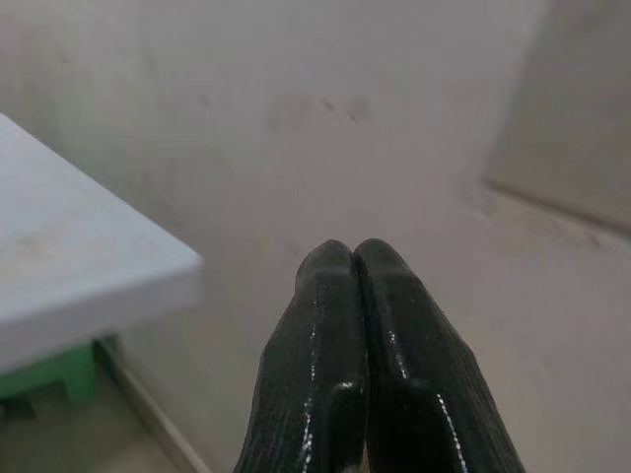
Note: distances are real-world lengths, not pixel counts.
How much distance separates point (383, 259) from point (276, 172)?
0.45 meters

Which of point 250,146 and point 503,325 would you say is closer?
point 503,325

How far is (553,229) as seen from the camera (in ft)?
1.02

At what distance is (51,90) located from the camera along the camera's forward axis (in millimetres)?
994

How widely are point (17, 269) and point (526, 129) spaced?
1.426 ft

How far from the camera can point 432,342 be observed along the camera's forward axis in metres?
0.06

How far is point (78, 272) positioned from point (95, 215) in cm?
13.0

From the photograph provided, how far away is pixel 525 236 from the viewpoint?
328mm

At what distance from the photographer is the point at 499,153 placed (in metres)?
0.33

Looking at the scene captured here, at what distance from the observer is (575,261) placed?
0.31 metres

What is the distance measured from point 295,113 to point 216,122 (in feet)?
0.55

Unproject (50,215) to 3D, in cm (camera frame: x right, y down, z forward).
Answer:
(-29.2, -1.7, 44.2)

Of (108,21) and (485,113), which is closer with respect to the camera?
(485,113)

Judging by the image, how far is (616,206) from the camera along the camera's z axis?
0.927 ft

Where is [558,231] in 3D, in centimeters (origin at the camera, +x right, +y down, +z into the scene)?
(18.9, 0.0, 31.1)

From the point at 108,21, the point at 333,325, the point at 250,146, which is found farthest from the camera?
the point at 108,21

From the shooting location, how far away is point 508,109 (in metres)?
0.32

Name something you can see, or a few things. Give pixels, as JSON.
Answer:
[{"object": "green stool", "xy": [54, 374]}]
